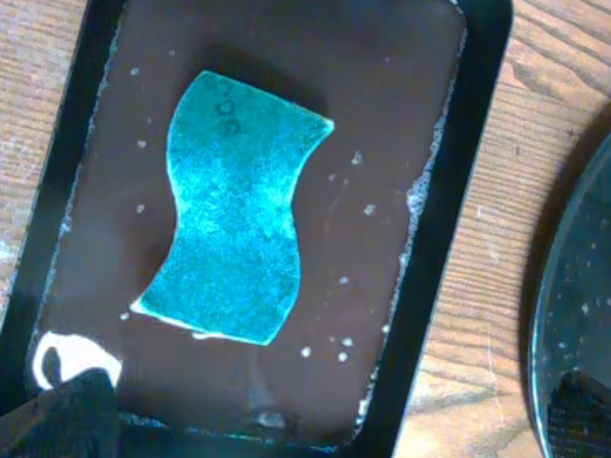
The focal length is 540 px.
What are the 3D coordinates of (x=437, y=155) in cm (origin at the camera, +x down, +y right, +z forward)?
(-4.1, 7.3, 29.4)

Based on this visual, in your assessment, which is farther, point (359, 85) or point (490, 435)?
point (490, 435)

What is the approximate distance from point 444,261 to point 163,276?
136mm

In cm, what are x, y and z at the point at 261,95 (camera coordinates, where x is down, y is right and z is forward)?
(-6.2, -2.0, 25.0)

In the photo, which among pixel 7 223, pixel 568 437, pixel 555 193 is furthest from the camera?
pixel 555 193

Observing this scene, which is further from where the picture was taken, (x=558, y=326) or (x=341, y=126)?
(x=558, y=326)

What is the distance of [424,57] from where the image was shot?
0.947ft

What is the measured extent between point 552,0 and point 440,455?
0.279 m

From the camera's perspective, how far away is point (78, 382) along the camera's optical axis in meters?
0.087

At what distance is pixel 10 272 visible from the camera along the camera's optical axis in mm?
264

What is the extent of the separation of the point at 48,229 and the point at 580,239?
28.9cm

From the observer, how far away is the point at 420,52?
28.8 cm

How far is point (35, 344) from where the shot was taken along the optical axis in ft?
0.868

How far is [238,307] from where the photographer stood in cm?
26.0

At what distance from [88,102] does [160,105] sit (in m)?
0.032

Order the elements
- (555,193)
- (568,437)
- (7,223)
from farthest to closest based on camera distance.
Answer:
(555,193), (7,223), (568,437)

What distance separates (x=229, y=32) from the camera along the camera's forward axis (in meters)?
0.268

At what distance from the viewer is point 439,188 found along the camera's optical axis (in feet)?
0.947

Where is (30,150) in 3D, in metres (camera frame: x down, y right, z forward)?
(-0.038, -0.130, 0.261)

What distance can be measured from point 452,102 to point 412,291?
106 millimetres

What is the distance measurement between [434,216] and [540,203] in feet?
0.261

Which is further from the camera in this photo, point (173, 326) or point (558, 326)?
point (558, 326)

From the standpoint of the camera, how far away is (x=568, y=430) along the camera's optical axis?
8.9 centimetres
